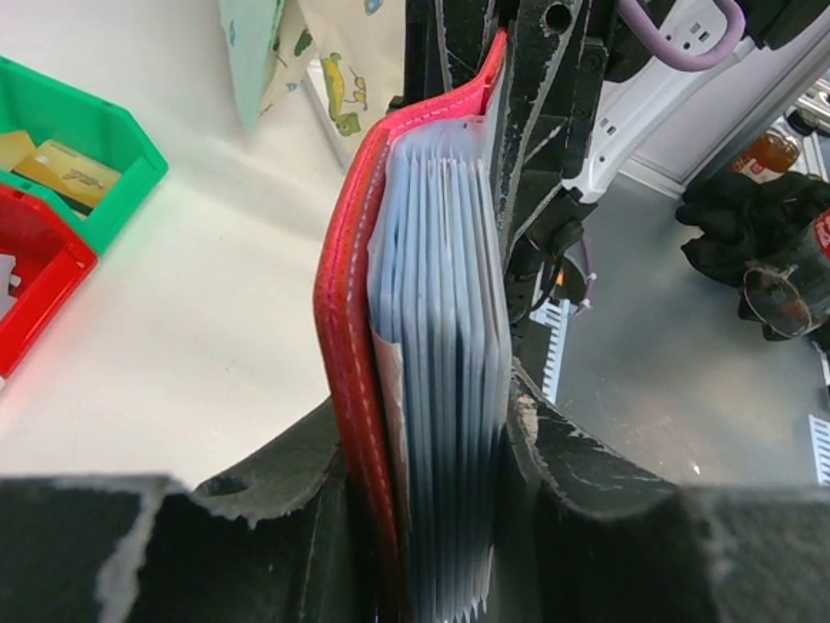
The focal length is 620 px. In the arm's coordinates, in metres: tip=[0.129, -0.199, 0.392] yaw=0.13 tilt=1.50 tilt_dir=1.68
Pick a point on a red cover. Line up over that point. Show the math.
Red cover: pixel (340, 283)
Spot straight below the gripper: (271, 598)
Error right in the picture ≈ -0.033 m, after correcting for the viewing angle (in raw pixels, the point is right of the landing spot)
Error up in the picture ≈ -0.027 m, after correcting for the viewing angle (in raw pixels, the point is above the landing spot)
Picture right, in the arm's axes = (cos(yaw), sin(yaw)) = (cos(0.13), sin(0.13)) = (0.992, 0.130)
Picture up, in the arm's axes = (-sin(yaw), cos(yaw)) = (-0.130, 0.992)
Move = error right * picture right + error up * picture up = -0.033 * (0.992, 0.130) + (-0.027) * (-0.130, 0.992) = (-0.029, -0.031) m
Goal = tip + move = (0.129, -0.199) + (-0.029, -0.031) = (0.100, -0.230) m
Distance to move = sqrt((-0.029)^2 + (-0.031)^2) = 0.042 m
Lined up to begin with (within 0.02 m)? 0.042 >= 0.02, so no
